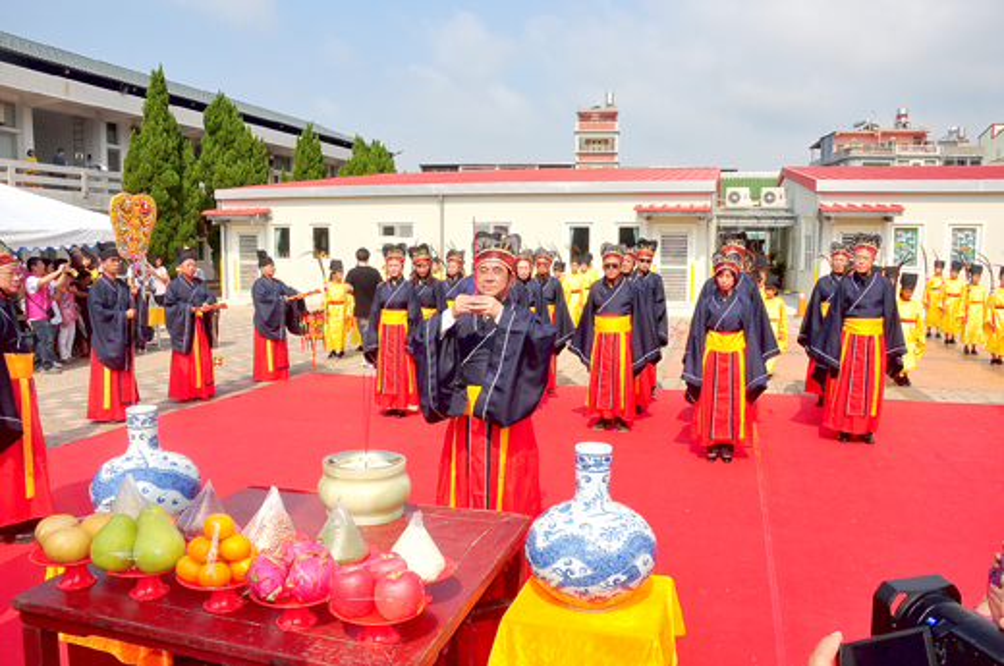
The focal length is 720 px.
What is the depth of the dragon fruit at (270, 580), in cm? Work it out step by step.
Opposite edges: (271, 552), (271, 602)
Physical span: about 13.6 cm
Apparent span = 602 - 552 = 50 px
Distance = focal length * physical span / apparent span = 720 * 13.6 / 50 = 195.8 cm
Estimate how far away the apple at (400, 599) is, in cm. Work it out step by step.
Opposite edges: (373, 596), (426, 596)
Physical span: about 13.7 cm
Apparent span = 426 - 373 = 53 px
Distance = focal length * physical span / apparent span = 720 * 13.7 / 53 = 186.1 cm
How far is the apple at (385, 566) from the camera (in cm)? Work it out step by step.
Opposite edges: (369, 568), (403, 559)
Physical span: about 9.9 cm
Apparent span = sqrt((403 - 369)^2 + (568 - 559)^2) = 35 px
Distance = focal length * physical span / apparent span = 720 * 9.9 / 35 = 203.7 cm
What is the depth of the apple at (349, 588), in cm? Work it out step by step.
Opposite edges: (353, 565), (353, 619)
Physical span: about 14.2 cm
Apparent span = 619 - 565 = 54 px
Distance = focal length * physical span / apparent span = 720 * 14.2 / 54 = 189.3 cm
